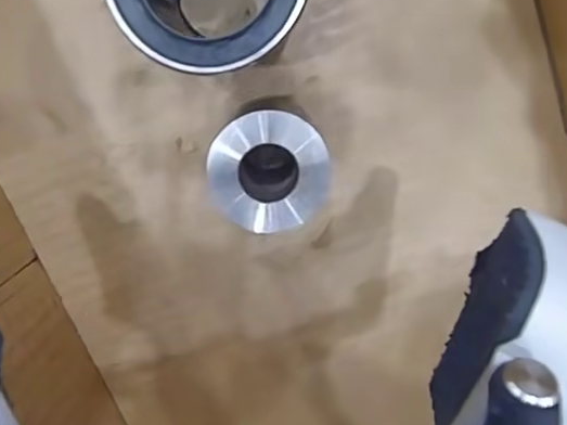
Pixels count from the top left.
> Find a metal bushing. Give the pixel, then the depth in centimeters.
<270, 170>, 15.4 cm
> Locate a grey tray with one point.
I can't see the grey tray here.
